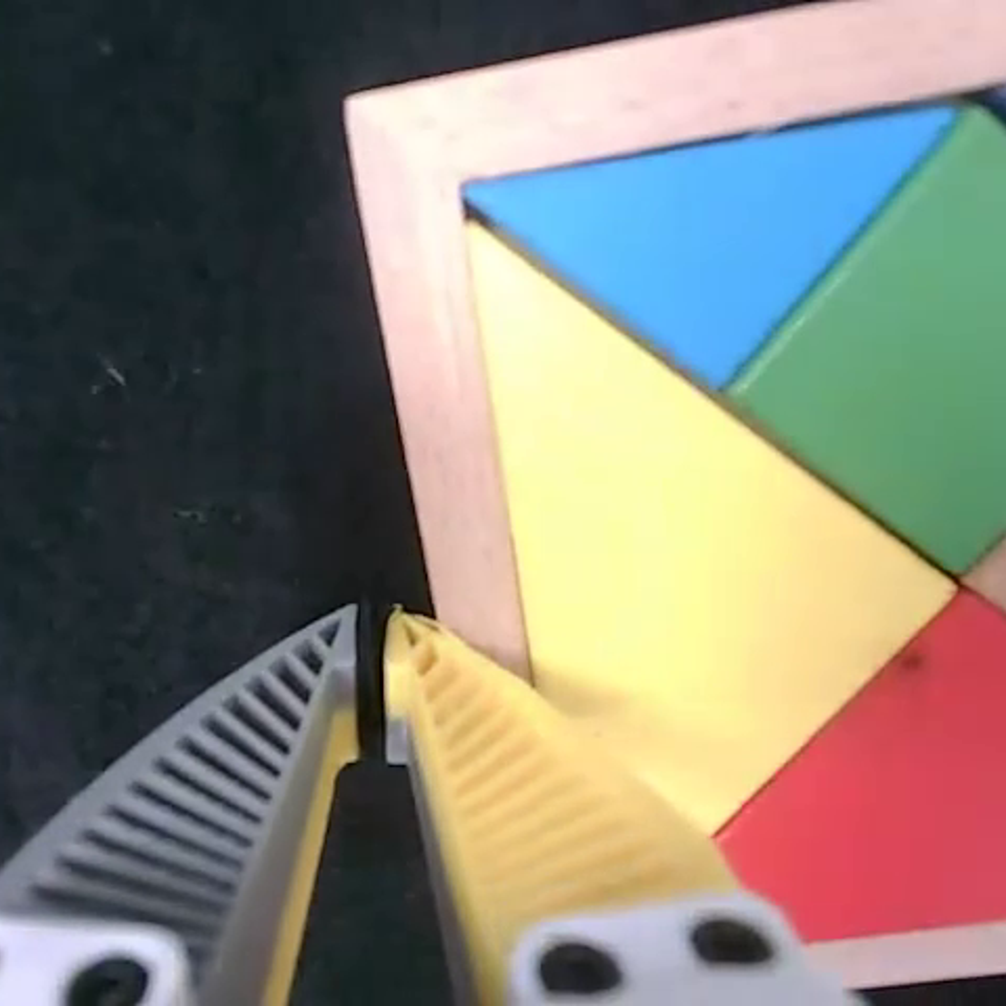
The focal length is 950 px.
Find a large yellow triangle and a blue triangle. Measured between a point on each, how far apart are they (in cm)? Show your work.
Large yellow triangle: pixel (671, 610), depth ≈ 11.3 cm
Blue triangle: pixel (715, 229), depth ≈ 9.9 cm
Offset in the image plane ≈ 4.1 cm
Depth offset = 11.3 - 9.9 = 1.4 cm
Straight-line distance = √(offset in the image plane² + depth offset²) = √(4.1² + 1.4²) = 4.3 cm
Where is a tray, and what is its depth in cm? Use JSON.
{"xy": [430, 378], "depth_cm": 10.6}
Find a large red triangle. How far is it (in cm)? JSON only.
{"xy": [942, 807], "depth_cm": 12.0}
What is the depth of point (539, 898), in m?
0.079
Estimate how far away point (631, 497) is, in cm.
11.0
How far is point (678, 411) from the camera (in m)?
0.106
